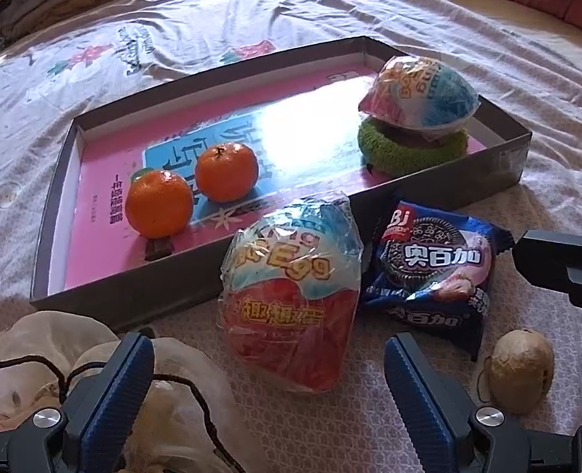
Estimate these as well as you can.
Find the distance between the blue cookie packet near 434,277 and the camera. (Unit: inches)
It's 6.1 in away.
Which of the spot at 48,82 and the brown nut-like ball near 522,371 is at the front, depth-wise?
The brown nut-like ball near 522,371 is closest.
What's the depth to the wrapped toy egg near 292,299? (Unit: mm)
Roughly 131 mm from the viewpoint.
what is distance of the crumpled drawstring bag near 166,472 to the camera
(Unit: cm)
The camera is 10.8 cm from the crumpled drawstring bag near 166,472.
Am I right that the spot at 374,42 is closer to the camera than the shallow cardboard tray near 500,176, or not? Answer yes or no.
No
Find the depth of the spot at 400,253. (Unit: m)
About 0.164 m.
